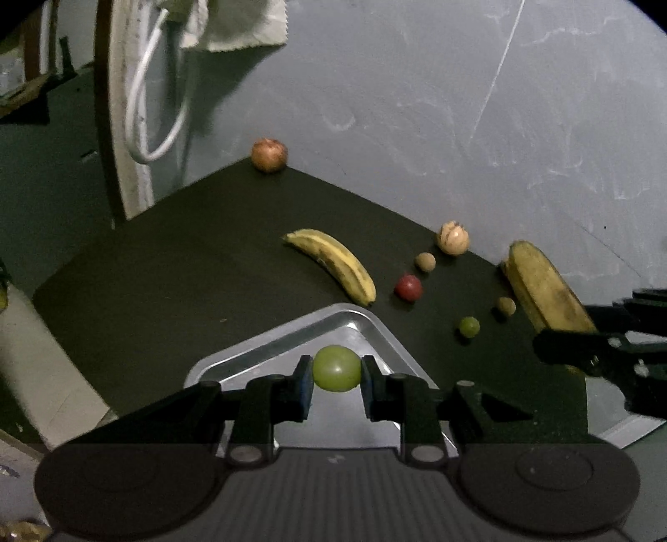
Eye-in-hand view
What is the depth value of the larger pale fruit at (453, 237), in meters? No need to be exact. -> Depth: 0.43 meters.
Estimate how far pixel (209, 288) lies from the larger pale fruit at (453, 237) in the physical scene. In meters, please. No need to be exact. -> Roughly 0.34 meters.
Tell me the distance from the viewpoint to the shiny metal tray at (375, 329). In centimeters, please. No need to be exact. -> That's 32 centimeters.
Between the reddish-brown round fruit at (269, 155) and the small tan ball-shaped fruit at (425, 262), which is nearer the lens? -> The small tan ball-shaped fruit, it seems.
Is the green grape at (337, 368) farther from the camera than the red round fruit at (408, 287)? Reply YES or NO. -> NO
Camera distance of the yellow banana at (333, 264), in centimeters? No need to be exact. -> Roughly 35 centimeters.
